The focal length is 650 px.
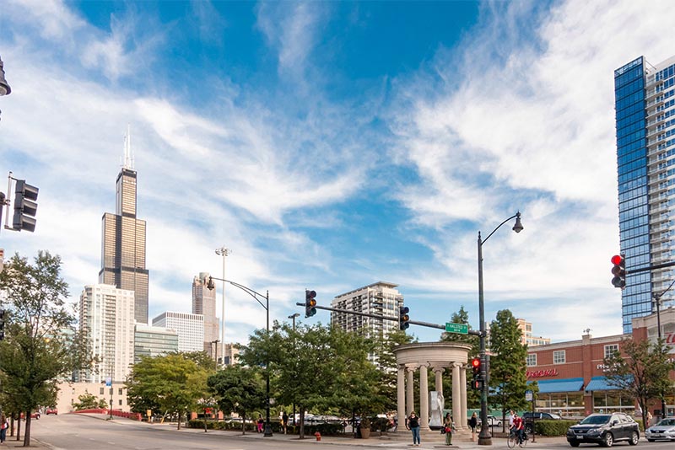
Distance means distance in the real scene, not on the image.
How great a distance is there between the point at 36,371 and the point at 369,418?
2237 cm

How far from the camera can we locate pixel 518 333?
1813 inches

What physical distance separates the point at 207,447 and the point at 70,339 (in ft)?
45.6

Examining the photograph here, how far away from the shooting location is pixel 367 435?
41.4 metres

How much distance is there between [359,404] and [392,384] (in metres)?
5.96

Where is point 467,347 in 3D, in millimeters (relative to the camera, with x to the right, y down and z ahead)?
(8139, 7665, 40781)

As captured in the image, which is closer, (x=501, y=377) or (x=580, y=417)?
(x=501, y=377)

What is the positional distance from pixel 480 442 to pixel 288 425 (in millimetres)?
20537

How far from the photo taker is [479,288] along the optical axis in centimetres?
3406

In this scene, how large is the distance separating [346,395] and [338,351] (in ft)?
10.8

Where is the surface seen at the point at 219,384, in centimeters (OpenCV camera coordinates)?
(-989, 1343, 5488)

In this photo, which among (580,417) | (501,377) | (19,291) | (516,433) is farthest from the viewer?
(580,417)

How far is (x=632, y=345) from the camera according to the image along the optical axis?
46.8 m

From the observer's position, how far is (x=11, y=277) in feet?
125

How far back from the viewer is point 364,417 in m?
43.2

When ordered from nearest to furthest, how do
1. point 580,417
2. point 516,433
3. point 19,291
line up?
point 516,433 → point 19,291 → point 580,417

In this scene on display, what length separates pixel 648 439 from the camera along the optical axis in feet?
124

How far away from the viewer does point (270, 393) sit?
1955 inches

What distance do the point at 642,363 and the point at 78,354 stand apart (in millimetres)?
37926

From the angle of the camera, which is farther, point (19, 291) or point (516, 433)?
point (19, 291)

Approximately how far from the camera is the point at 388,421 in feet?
158

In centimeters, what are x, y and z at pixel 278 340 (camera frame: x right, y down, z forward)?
(-412, 804, 4525)

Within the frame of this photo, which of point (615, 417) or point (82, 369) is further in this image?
point (82, 369)
